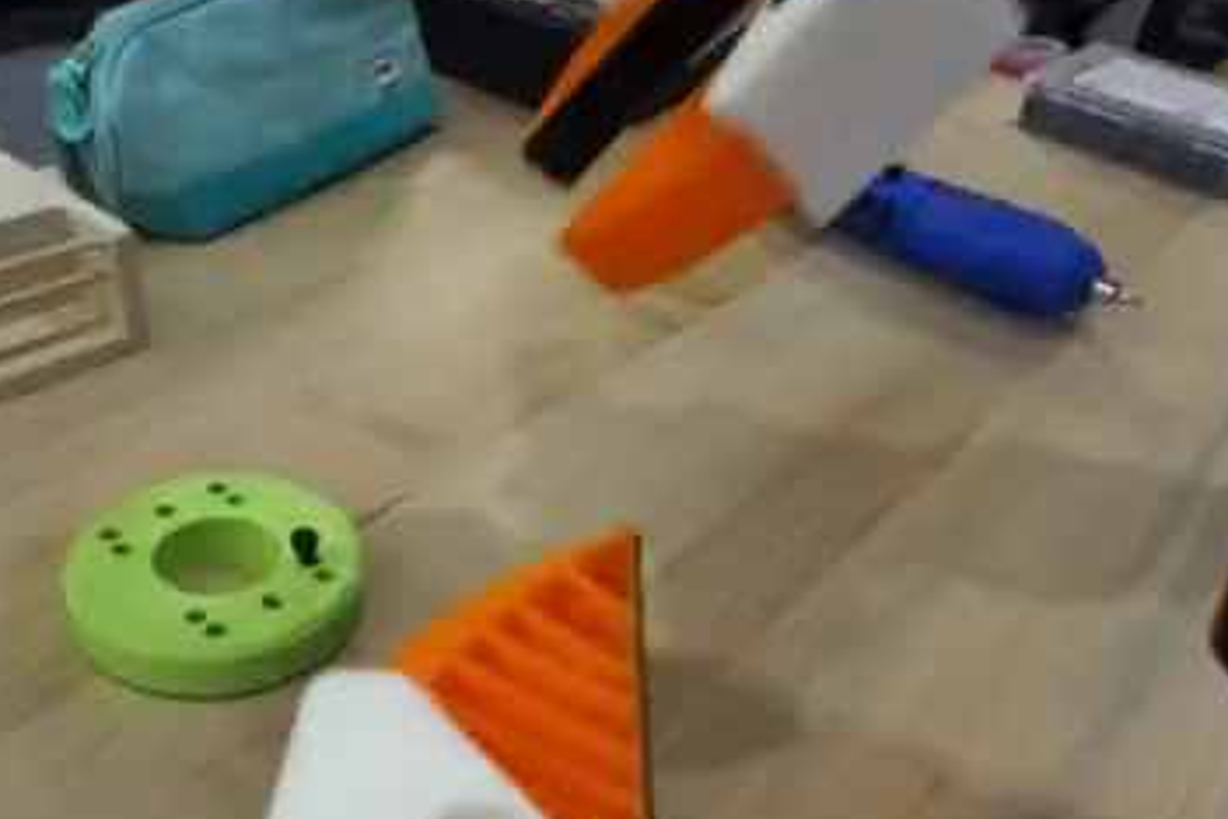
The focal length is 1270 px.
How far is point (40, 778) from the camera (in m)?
0.344
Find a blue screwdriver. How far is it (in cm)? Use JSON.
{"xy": [970, 239], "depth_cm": 61.9}
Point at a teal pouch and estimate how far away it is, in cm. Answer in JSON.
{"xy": [246, 82], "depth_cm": 60.0}
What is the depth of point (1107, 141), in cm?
82.3
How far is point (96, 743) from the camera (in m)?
0.356
